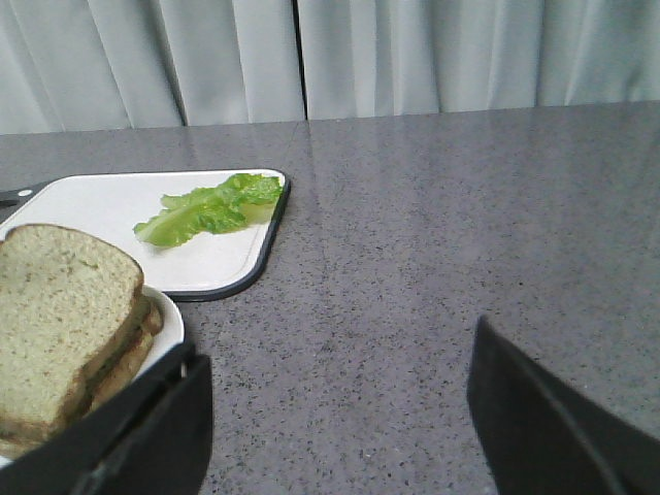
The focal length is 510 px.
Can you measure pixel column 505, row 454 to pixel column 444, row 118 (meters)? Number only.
0.698
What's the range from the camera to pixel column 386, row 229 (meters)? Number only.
0.500
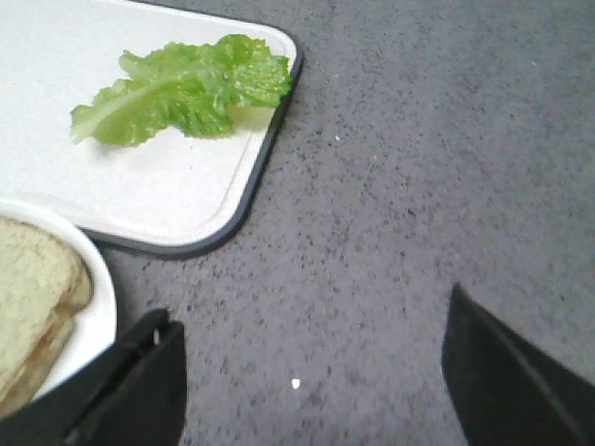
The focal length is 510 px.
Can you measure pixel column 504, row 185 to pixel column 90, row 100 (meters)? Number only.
0.307
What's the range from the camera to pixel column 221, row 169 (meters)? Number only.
0.343
